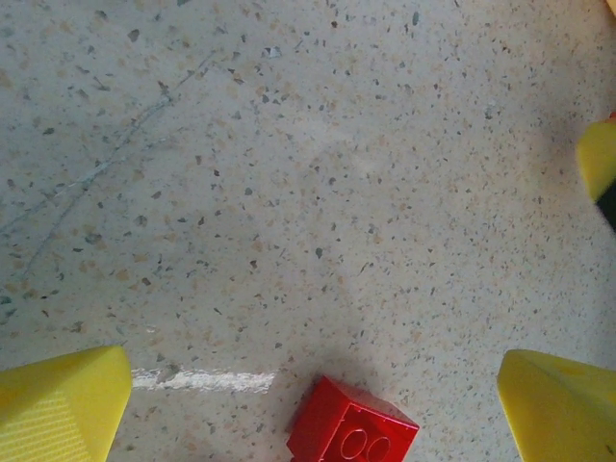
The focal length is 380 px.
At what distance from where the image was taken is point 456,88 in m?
0.173

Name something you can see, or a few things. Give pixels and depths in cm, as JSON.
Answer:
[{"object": "red brick", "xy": [351, 435], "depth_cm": 15.1}]

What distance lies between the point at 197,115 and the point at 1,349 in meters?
0.087

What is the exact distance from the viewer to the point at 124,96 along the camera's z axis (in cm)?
10.7

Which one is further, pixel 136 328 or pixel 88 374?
pixel 136 328

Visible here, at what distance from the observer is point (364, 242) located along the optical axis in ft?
0.526

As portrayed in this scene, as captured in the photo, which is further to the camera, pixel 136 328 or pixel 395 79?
pixel 395 79

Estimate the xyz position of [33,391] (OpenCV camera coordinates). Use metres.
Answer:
(-0.051, 0.030, 0.068)

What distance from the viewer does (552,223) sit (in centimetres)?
23.5

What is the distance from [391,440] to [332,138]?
12.9 centimetres

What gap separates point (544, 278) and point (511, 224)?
5.8cm

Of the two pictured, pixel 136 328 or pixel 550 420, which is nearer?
pixel 550 420

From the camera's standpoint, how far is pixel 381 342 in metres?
0.176

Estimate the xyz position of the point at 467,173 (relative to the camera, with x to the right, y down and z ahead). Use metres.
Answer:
(0.079, -0.028, 0.186)

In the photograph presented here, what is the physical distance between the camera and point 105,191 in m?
0.109

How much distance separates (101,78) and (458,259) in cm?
17.3

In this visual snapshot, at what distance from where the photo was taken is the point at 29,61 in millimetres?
95

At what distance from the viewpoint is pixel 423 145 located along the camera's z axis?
0.168 metres
